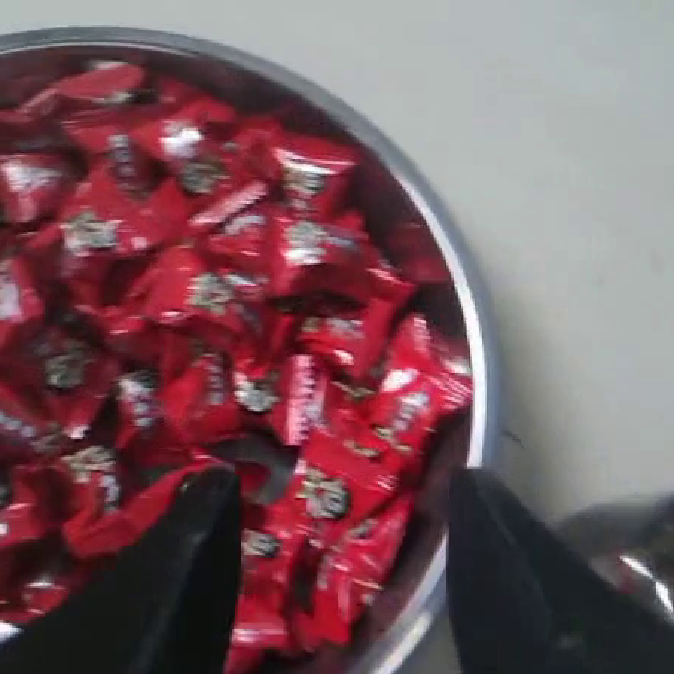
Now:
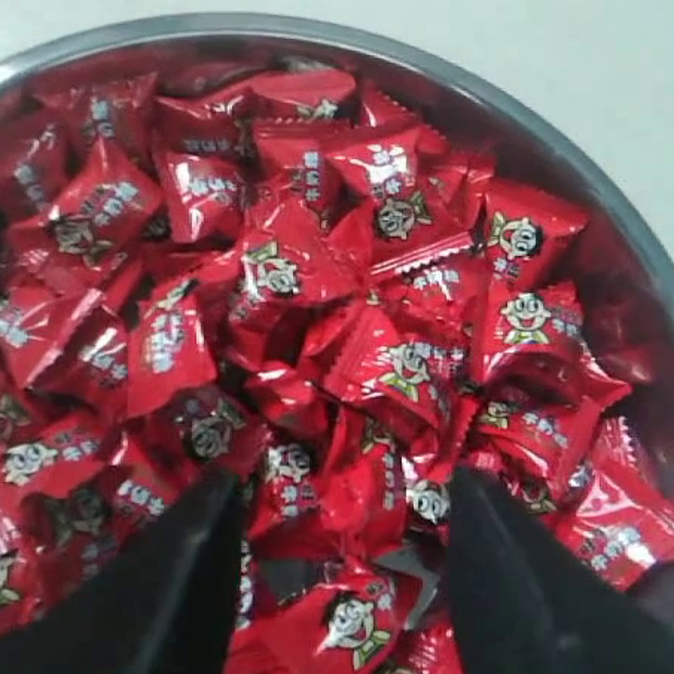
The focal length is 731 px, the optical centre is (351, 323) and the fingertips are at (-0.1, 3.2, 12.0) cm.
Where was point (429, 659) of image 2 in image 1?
[273, 522]
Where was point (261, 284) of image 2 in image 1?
[81, 244]
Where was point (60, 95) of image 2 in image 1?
out of view
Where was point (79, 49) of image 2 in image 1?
out of view
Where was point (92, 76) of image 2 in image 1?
out of view
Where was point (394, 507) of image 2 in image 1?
[224, 405]
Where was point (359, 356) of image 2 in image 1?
[171, 288]
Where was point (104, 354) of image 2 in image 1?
out of view
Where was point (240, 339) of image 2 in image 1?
[77, 291]
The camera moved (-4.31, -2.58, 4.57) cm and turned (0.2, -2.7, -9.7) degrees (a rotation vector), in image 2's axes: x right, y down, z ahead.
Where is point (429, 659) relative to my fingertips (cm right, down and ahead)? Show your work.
In image 1: (273, 522)
Lens distortion: small
Corrected for the turn = (273, 522) rotated by (-0.2, 2.7, 9.7) degrees = (275, 511)
Disparity in x = 275 - 429 = -154 px
Pixels from centre = 275 - 351 = -76 px
Depth = (focal length * move right - pixels from centre * move ahead) / disparity = (731 * (-4.31) - (-76) * 4.57) / (-154) = (-3150.61 - (-347.32)) / (-154) = -2803.29 / (-154) = 18.2 cm
Right of the camera = (x - centre x) * depth / focal length = (429 - 351) * 18.2 / 731 = 1.9 cm
Down from the camera = (y - centre y) * depth / focal length = (659 - 323) * 18.2 / 731 = 8.4 cm
From the fingertips = (right, down, depth) - fingertips = (1.9, 8.4, 18.2) - (-0.1, 3.2, 12.0) = (2.0, 5.2, 6.2) cm
Would the fingertips close on that exact spot? no
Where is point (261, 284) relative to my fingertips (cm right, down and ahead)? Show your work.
In image 1: (81, 244)
Lens distortion: small
Corrected for the turn = (81, 244) rotated by (-0.2, 2.7, 9.7) degrees = (136, 207)
Disparity in x = 136 - 261 = -125 px
Pixels from centre = 136 - 351 = -215 px
Depth = (focal length * move right - pixels from centre * move ahead) / disparity = (731 * (-4.31) - (-215) * 4.57) / (-125) = (-3150.61 - (-982.55)) / (-125) = -2168.06 / (-125) = 17.3 cm
Right of the camera = (x - centre x) * depth / focal length = (261 - 351) * 17.3 / 731 = -2.1 cm
Down from the camera = (y - centre y) * depth / focal length = (284 - 323) * 17.3 / 731 = -0.9 cm
From the fingertips = (right, down, depth) - fingertips = (-2.1, -0.9, 17.3) - (-0.1, 3.2, 12.0) = (-2.0, -4.1, 5.3) cm
Would the fingertips close on that exact spot? no
